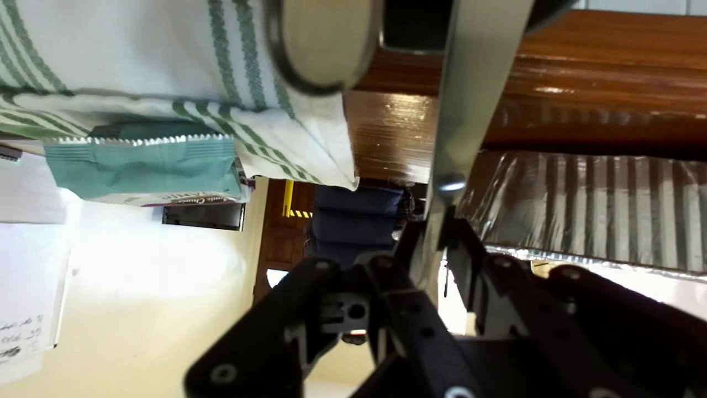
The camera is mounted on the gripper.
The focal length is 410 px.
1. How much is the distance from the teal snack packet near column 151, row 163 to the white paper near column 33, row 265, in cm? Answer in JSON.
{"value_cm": 273.9}
